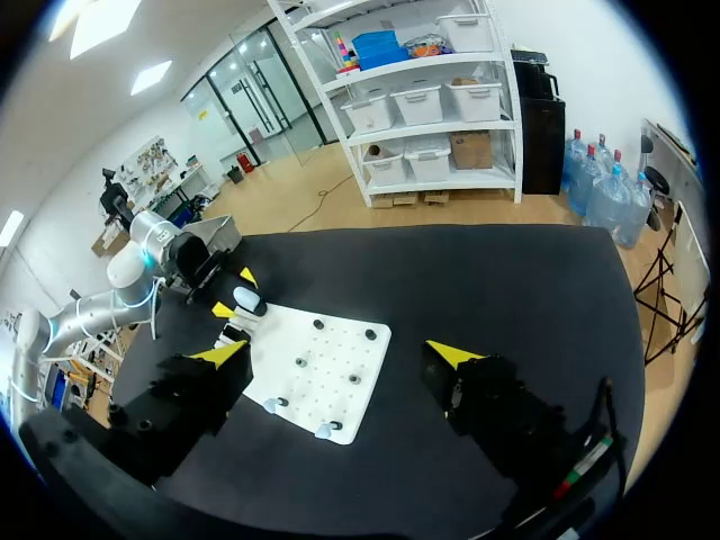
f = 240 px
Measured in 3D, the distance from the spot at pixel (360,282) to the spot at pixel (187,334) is 16.2 inches.
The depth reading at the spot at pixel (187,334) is 17.1 inches.
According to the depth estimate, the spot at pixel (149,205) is 114.6 inches from the camera.
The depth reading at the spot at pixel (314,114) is 120.4 inches.
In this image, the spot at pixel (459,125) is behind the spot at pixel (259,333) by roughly 28.0 inches.
